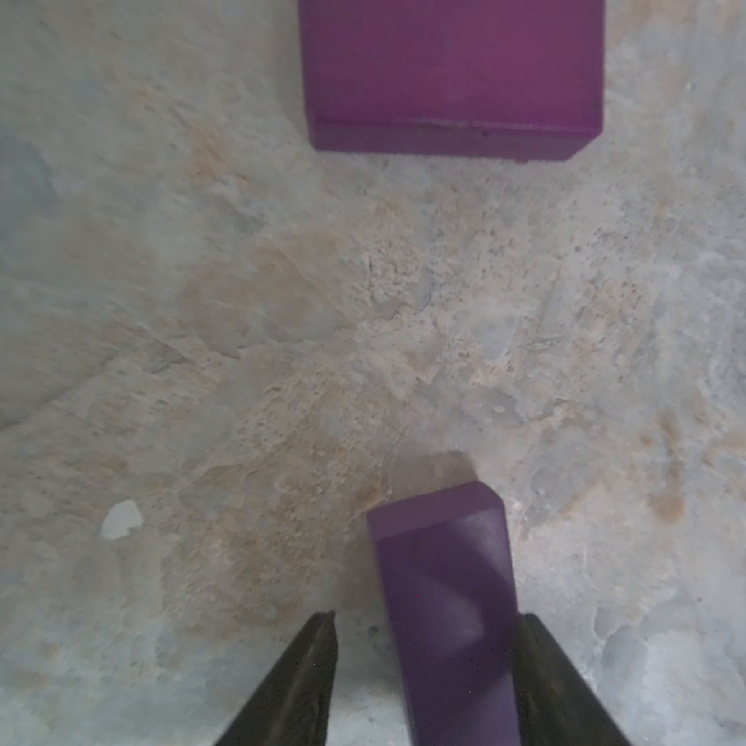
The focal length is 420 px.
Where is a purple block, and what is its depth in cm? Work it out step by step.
Pixel: (439, 534)
Edge pixels: (392, 635), (517, 609)
Size in the image = √((517 − 392)² + (635 − 609)²) = 128 px
Actual size ≈ 2.7 cm
Depth = focal length × actual size ÷ size in the image = 420 × 2.7 ÷ 128 = 8.9 cm
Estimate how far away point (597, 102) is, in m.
0.082
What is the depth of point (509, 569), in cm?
9.0
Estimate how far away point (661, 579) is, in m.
0.116
